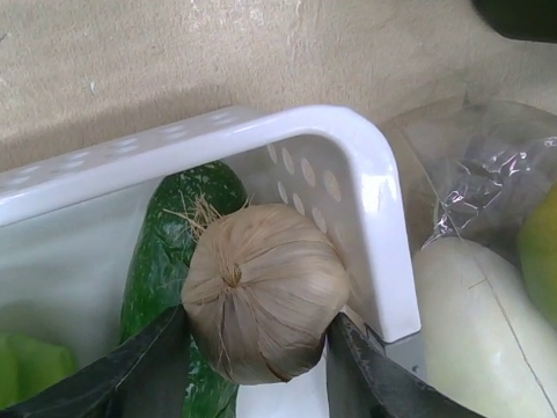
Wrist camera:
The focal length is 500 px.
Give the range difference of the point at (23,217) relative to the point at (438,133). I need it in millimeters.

-104 mm.

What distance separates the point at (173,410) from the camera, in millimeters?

118 mm.

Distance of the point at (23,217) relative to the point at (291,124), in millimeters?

55 mm.

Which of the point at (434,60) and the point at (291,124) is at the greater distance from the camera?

The point at (434,60).

